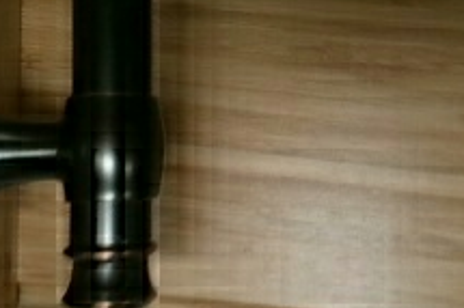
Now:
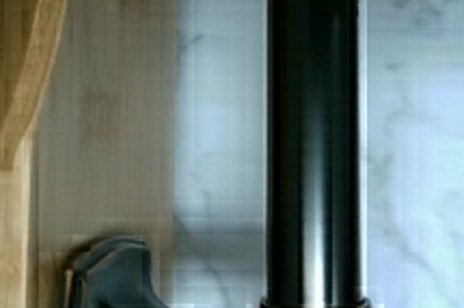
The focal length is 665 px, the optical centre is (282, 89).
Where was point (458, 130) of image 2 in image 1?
out of view
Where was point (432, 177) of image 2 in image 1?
out of view
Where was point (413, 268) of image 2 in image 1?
out of view
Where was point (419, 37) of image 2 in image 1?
out of view
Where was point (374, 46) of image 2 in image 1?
out of view
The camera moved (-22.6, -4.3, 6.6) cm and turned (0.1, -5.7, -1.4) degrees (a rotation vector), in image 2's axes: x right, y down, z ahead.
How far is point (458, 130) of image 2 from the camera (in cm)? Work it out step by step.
In image 1: out of view, so can't triangulate
Depth ~ 21.3 cm
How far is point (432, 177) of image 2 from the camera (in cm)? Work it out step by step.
In image 1: out of view, so can't triangulate
Depth ~ 21.3 cm
